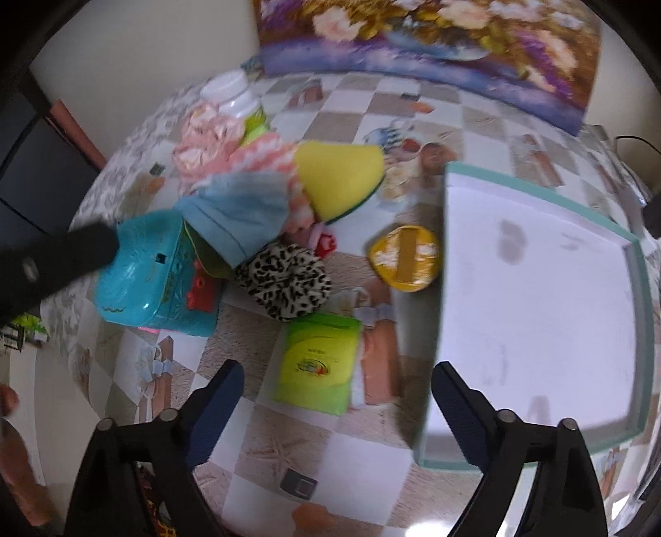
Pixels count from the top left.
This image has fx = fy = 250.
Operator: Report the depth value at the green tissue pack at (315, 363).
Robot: The distance from the camera to the green tissue pack at (315, 363) is 15.4 cm.
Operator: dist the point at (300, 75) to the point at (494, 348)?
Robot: Measured point to point, the point at (300, 75) and the point at (494, 348) are 49.0 cm apart.
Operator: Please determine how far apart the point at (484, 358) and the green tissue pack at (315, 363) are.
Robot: The direct distance between the point at (484, 358) and the green tissue pack at (315, 363) works out to 12.1 cm.
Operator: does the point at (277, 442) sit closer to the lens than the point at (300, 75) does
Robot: Yes.
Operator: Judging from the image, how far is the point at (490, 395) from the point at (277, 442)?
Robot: The vector from the point at (490, 395) to the point at (277, 442) has a length of 16.0 cm.
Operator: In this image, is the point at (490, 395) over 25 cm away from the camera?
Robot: No.
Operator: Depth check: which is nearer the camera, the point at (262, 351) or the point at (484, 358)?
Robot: Between the point at (484, 358) and the point at (262, 351), the nearer to the camera turns out to be the point at (484, 358).
